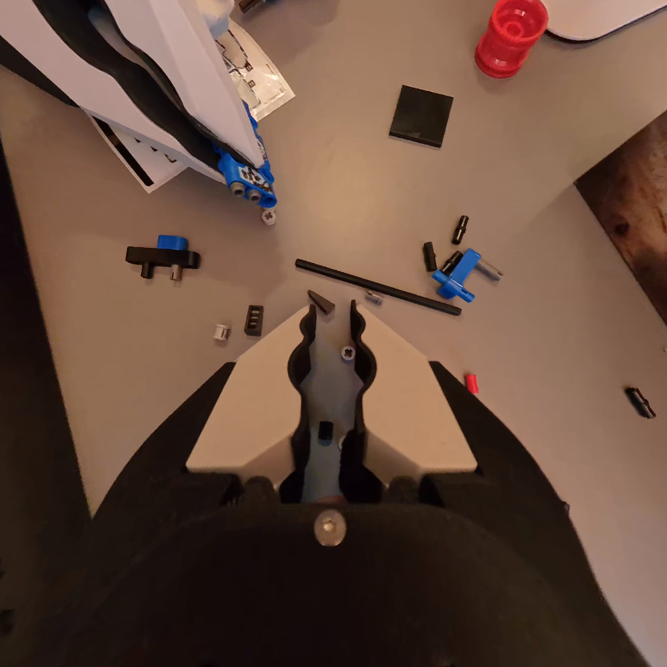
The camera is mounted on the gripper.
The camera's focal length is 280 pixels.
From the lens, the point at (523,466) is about 0.064 m away.
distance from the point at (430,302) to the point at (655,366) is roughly 0.127 m
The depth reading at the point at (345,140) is 0.168 m.
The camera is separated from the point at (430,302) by 0.153 m.
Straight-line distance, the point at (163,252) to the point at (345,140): 0.124 m.
